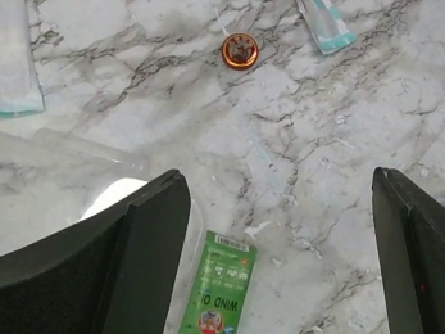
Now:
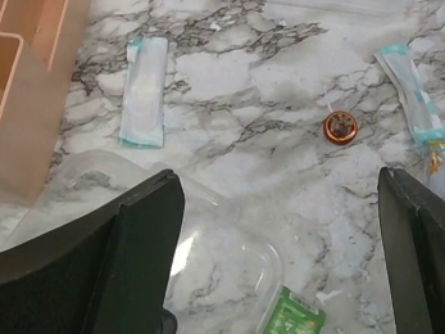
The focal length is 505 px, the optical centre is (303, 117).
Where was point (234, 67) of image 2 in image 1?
[108, 5]
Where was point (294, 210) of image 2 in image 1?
[205, 149]
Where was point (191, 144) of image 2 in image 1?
[77, 100]
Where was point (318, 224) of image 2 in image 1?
[234, 158]
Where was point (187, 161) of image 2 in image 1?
[77, 120]
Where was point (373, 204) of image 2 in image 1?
[289, 126]
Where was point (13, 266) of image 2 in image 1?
on the gripper
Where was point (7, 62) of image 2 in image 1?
out of view
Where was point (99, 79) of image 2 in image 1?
out of view
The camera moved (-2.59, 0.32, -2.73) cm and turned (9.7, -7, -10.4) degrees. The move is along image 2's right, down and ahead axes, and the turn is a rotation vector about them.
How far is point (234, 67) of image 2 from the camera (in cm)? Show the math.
Match in image 1: (108, 5)
Lens distortion: small
Without the rotation = (108, 5) rotated by (-9.7, 7, 10.4) degrees = (194, 69)
Disparity in x = 194 - 234 = -40 px
Pixels from centre = 194 - 303 = -109 px
Depth = (focal length * move right - pixels from centre * move ahead) / disparity = (505 * (-2.59) - (-109) * (-2.73)) / (-40) = (-1307.95 - 297.57) / (-40) = -1605.52 / (-40) = 40.1 cm
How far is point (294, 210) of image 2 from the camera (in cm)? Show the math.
Match in image 1: (205, 149)
Lens distortion: small
Without the rotation = (205, 149) rotated by (-9.7, 7, 10.4) degrees = (254, 222)
Disparity in x = 254 - 294 = -40 px
Pixels from centre = 254 - 303 = -49 px
Depth = (focal length * move right - pixels from centre * move ahead) / disparity = (505 * (-2.59) - (-49) * (-2.73)) / (-40) = (-1307.95 - 133.77) / (-40) = -1441.72 / (-40) = 36.0 cm
